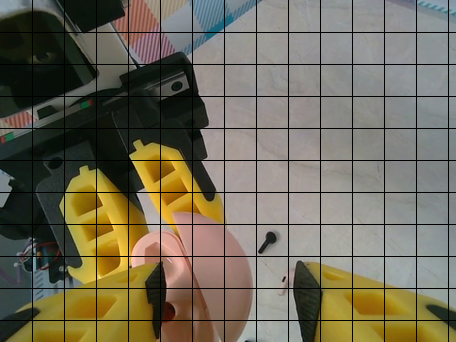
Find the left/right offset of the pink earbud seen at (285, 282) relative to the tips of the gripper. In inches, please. 2.8 inches right.
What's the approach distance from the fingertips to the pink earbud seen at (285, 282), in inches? Roughly 7.1 inches.
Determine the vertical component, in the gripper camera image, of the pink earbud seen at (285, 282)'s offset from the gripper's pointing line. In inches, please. 7.9 inches down.
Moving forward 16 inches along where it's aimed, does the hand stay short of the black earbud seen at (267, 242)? Nope.
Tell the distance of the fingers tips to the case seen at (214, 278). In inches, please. Roughly 0.3 inches.
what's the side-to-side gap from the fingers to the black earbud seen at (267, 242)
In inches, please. 2.1 inches right.
